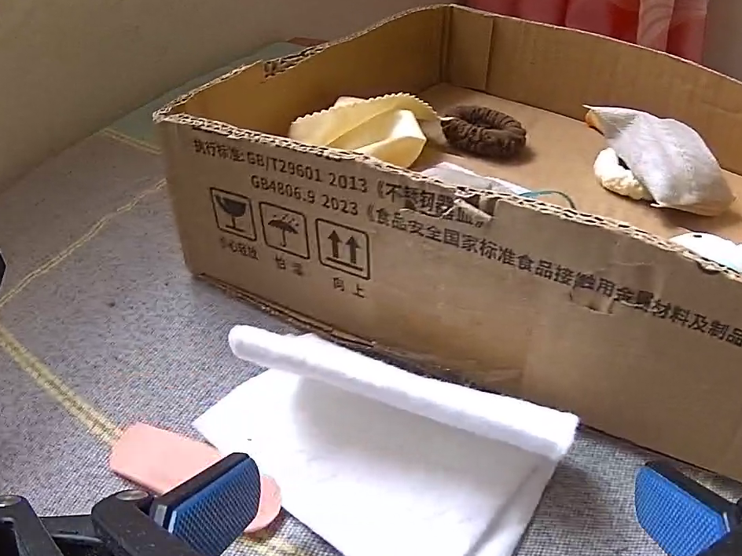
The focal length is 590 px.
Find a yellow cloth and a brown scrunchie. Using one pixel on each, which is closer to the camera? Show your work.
Yellow cloth: at (368, 126), depth: about 25.9 cm
Brown scrunchie: at (483, 130), depth: about 29.5 cm
Compare the depths: 25.9 < 29.5
Closer to the camera: yellow cloth
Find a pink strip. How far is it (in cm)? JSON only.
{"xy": [156, 456], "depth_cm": 17.2}
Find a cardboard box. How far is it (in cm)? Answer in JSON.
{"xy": [549, 331], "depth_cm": 17.2}
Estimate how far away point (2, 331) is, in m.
0.21
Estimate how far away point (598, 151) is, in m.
0.33
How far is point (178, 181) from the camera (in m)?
0.20
